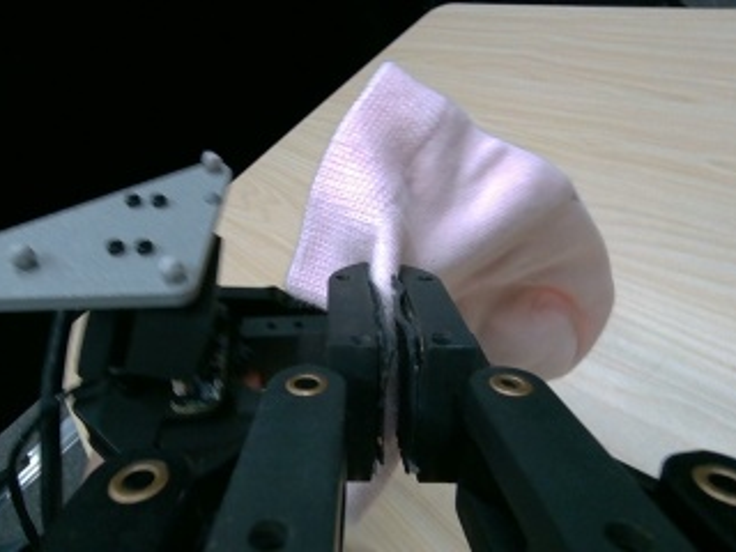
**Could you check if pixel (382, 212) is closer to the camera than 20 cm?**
Yes

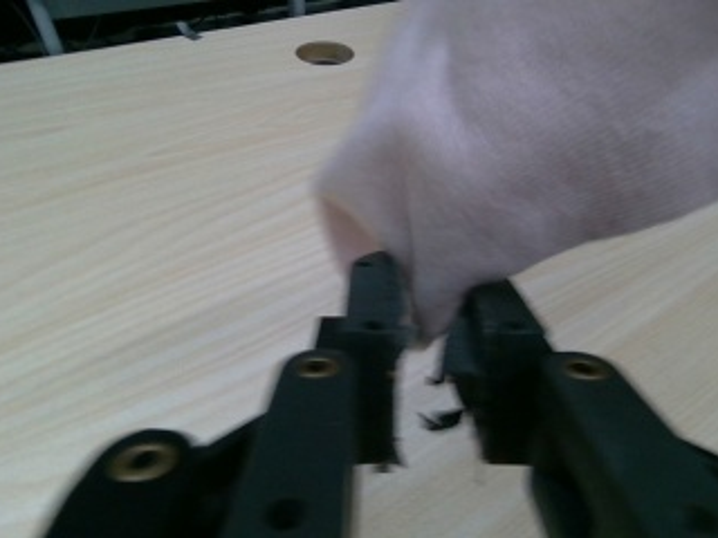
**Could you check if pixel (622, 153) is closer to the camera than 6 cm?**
No

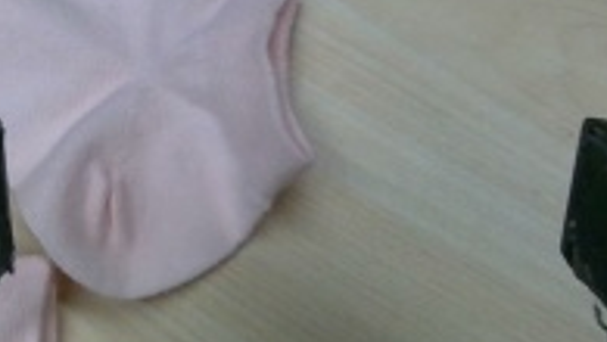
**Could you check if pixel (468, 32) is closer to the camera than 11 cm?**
No

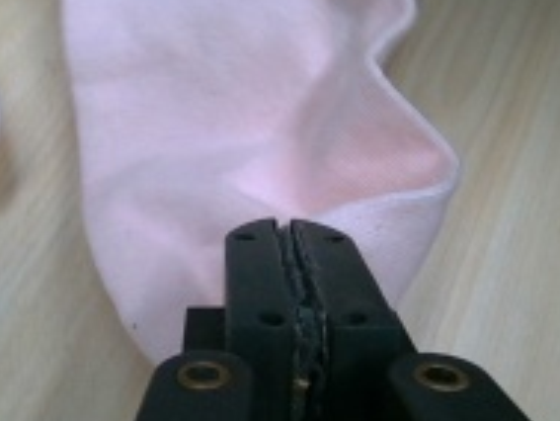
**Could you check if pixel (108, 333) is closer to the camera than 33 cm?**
Yes

